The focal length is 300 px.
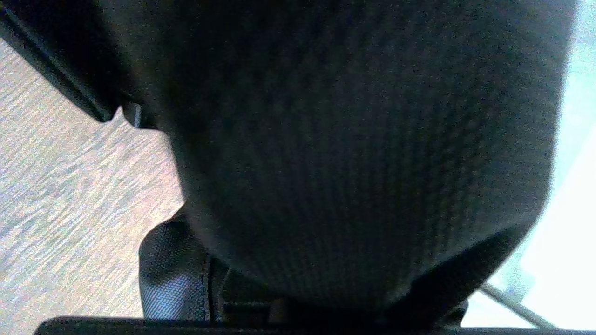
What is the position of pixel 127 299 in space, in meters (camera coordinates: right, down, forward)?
(-0.341, 0.262, 0.591)

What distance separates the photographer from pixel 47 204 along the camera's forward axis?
1.424 ft

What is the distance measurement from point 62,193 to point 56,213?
3.3 centimetres

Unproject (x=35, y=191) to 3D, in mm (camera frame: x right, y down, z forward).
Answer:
(-373, 34, 419)

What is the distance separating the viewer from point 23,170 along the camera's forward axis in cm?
40.0

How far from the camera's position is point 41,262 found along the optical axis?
45.9cm

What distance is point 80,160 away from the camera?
443mm

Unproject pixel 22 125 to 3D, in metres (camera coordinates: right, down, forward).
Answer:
(-0.357, -0.055, 0.382)

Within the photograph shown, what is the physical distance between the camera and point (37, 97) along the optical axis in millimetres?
382

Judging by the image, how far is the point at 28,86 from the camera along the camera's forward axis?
37.2 cm

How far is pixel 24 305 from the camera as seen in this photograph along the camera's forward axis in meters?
0.467

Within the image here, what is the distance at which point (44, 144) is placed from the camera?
0.405m

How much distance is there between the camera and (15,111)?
37.2 cm

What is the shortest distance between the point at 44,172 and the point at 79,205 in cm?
7.3

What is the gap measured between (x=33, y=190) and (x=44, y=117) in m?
0.107

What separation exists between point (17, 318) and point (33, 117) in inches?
12.93
